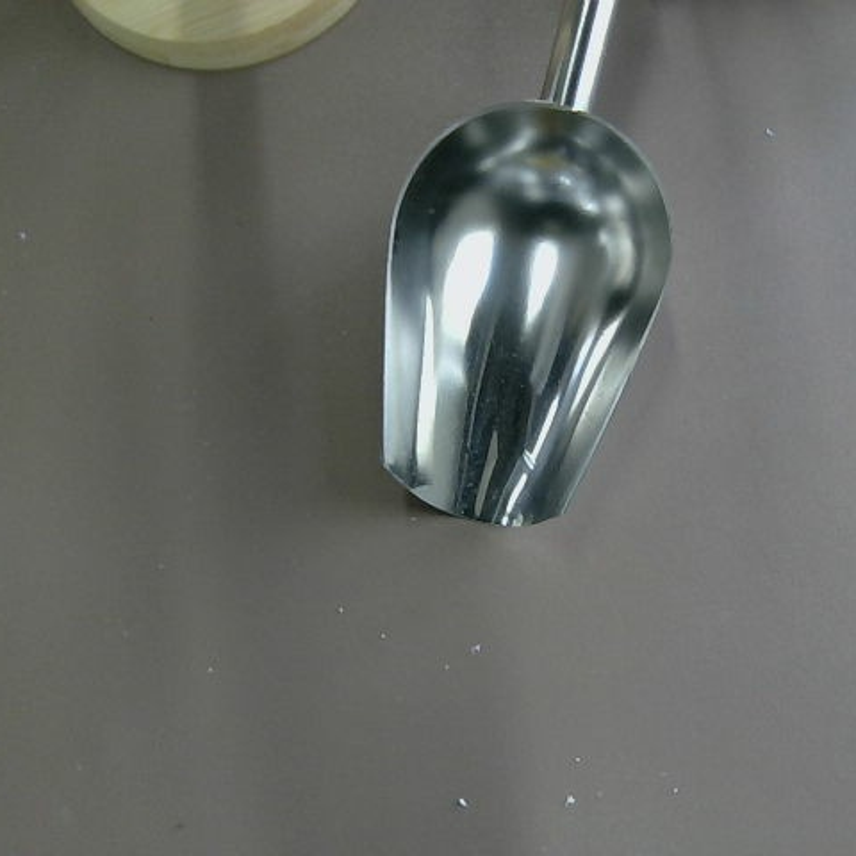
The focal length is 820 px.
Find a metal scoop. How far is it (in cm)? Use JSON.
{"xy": [514, 357], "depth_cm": 29.3}
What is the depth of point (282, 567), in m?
0.314
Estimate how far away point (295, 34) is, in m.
0.332
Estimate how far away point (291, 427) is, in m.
0.320
